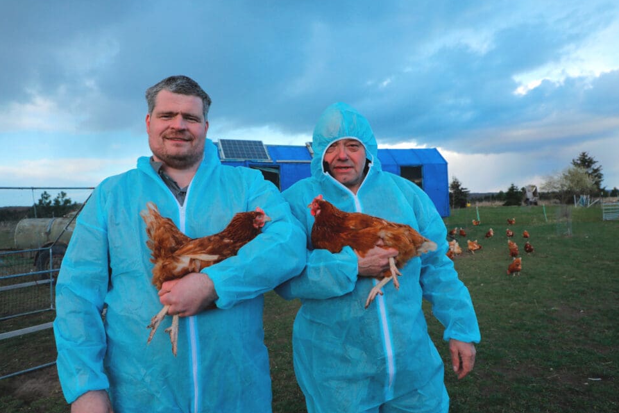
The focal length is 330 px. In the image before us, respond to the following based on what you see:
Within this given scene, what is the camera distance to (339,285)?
168cm

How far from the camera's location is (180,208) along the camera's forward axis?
5.51ft

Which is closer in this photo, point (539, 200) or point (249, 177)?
point (249, 177)

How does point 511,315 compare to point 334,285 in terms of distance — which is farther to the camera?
point 511,315

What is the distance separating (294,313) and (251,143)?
929 centimetres

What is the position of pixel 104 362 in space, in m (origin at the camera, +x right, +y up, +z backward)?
(-0.98, -0.74, -1.58)

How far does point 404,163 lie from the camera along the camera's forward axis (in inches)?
638

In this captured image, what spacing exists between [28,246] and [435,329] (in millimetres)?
11222

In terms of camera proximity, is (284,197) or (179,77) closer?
(179,77)

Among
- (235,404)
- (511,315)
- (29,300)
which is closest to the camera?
(235,404)

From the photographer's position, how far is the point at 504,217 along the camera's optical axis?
79.3 ft

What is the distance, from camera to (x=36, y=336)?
20.0 ft

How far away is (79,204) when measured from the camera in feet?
30.4

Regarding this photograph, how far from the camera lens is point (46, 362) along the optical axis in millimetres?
4982

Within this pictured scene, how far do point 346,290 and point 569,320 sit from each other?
19.7 ft

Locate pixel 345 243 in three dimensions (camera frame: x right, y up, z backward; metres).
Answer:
(0.20, -0.21, -1.83)

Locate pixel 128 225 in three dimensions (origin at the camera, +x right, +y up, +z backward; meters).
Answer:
(-0.87, -0.09, -1.60)

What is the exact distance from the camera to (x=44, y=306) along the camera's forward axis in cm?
744

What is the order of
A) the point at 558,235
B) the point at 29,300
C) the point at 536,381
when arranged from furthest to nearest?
the point at 558,235 → the point at 29,300 → the point at 536,381

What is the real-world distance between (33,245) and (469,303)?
1193cm

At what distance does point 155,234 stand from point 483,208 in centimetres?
3649

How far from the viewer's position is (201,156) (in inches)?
70.4

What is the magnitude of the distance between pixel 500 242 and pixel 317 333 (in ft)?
46.7
